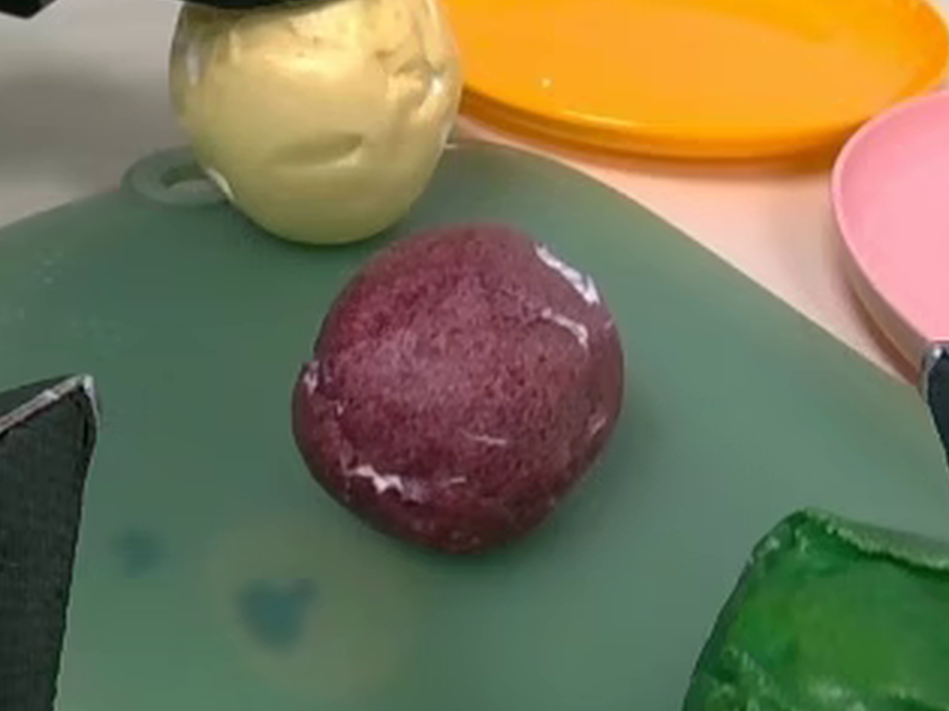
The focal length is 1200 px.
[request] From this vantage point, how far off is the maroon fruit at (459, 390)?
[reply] 0.202 metres
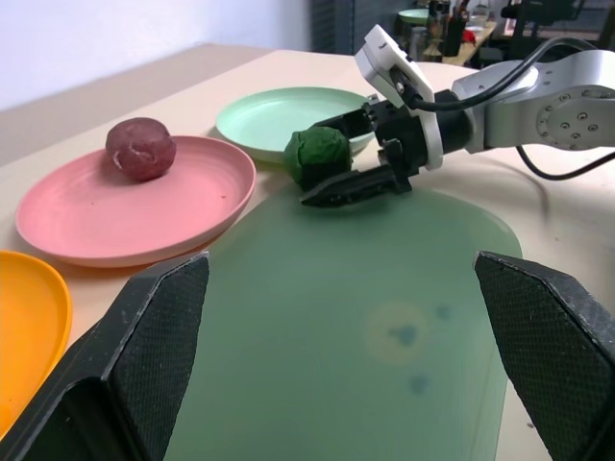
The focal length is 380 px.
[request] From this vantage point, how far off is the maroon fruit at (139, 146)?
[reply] 0.348 metres
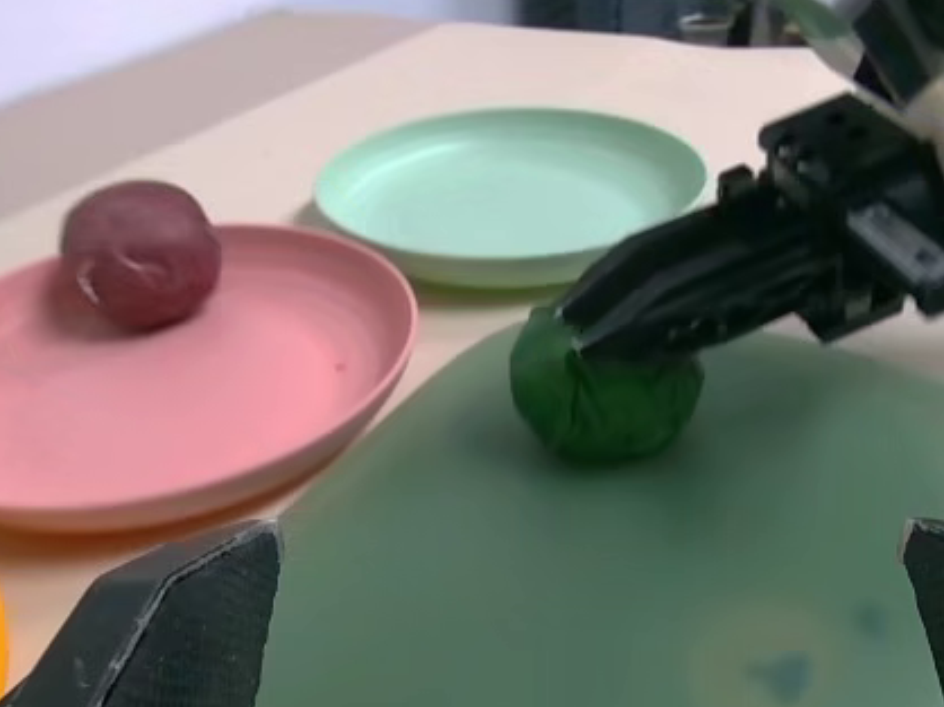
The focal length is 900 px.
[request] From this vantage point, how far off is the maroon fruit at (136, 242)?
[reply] 0.347 metres
